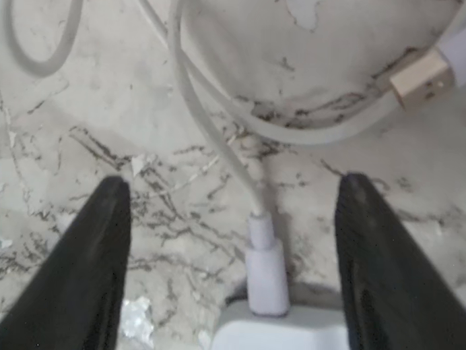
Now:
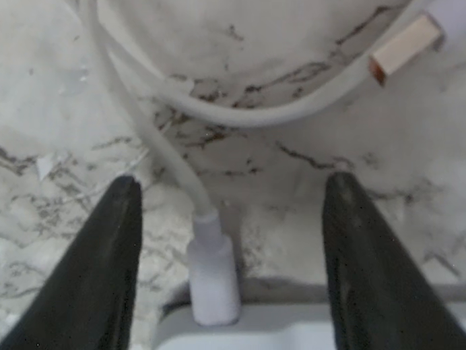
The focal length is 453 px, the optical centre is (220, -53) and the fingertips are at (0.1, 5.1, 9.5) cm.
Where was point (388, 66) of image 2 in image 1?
[401, 90]
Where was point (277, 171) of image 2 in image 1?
[322, 186]
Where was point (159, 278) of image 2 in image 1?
[222, 272]
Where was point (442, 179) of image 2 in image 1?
out of view
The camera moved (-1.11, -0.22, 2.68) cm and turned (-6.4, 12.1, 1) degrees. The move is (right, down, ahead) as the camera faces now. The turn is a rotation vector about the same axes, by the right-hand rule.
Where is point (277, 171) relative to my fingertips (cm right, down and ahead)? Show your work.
Same point in image 1: (322, 186)
Lens distortion: small
With the camera's turn undone = (322, 186) rotated by (6.4, -12.1, -1) degrees = (225, 119)
Disparity in x = 225 - 277 = -52 px
Pixels from centre = 225 - 220 = 5 px
Depth = (focal length · move right - pixels from centre · move ahead) / disparity = (453 · (-1.11) - 5 · 2.68) / (-52) = (-502.83 - 13.4) / (-52) = -516.23 / (-52) = 9.9 cm
Right of the camera ≈ 1.3 cm
Down from the camera ≈ 4.6 cm
Offset = (right, down, depth) - fingertips = (1.3, 4.6, 9.9) - (0.1, 5.1, 9.5) = (1.2, -0.5, 0.4) cm
Between the fingers? maybe
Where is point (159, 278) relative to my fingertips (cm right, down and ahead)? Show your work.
Same point in image 1: (222, 272)
Lens distortion: small
With the camera's turn undone = (222, 272) rotated by (6.4, -12.1, -1) degrees = (133, 207)
Disparity in y = 207 - 278 = -71 px
Pixels from centre = 207 - (-53) = 260 px
Depth = (focal length · move down - pixels from centre · move ahead) / disparity = (453 · (-0.22) - 260 · 2.68) / (-71) = (-99.66 - 696.8) / (-71) = -796.46 / (-71) = 11.2 cm
Right of the camera ≈ -1.5 cm
Down from the camera ≈ 7.7 cm
Offset = (right, down, depth) - fingertips = (-1.5, 7.7, 11.2) - (0.1, 5.1, 9.5) = (-1.6, 2.6, 1.7) cm
Between the fingers? no
